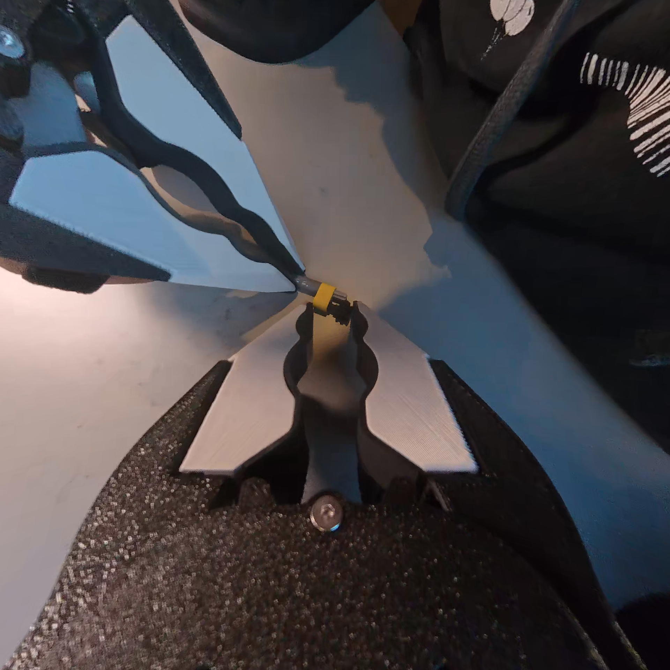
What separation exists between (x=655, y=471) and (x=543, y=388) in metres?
0.061

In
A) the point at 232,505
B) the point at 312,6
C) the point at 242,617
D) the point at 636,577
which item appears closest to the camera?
the point at 242,617

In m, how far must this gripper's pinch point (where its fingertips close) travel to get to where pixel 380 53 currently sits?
0.200

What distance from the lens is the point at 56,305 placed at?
156 millimetres

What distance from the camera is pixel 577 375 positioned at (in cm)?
14.7

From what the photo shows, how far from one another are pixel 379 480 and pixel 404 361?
3.8 centimetres

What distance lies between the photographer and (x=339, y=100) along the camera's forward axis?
194 millimetres

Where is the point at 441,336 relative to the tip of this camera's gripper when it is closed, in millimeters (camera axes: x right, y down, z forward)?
(58, 15, 0)

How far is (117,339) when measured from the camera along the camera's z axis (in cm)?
15.2

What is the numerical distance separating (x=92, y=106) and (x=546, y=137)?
0.164m

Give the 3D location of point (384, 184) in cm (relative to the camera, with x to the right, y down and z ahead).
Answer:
(3.1, -9.5, 17.7)

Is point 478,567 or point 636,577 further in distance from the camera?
point 636,577

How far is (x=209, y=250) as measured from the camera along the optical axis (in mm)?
109

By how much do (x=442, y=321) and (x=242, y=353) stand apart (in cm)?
10.8

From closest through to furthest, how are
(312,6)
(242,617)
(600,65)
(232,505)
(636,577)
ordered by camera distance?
(242,617)
(232,505)
(600,65)
(636,577)
(312,6)

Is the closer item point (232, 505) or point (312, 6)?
point (232, 505)

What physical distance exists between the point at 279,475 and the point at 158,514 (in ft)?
0.087

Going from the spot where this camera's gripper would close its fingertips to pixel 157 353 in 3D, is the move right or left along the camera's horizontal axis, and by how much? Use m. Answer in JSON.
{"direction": "left", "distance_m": 0.095}

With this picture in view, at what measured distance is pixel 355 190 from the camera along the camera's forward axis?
6.93 inches

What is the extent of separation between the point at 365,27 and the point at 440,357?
0.253 m

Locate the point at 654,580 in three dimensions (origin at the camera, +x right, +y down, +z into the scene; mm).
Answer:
(141, 108, 124)

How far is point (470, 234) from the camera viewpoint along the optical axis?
0.551ft

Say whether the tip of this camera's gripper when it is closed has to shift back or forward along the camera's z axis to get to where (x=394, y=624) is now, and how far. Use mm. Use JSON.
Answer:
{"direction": "back", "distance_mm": 113}

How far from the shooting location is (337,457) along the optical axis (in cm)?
13.7

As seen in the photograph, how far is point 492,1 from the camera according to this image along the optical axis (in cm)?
11.2

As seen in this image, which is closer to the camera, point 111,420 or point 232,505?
point 232,505

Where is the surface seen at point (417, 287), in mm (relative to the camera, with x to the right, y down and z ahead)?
(47, -27, 160)
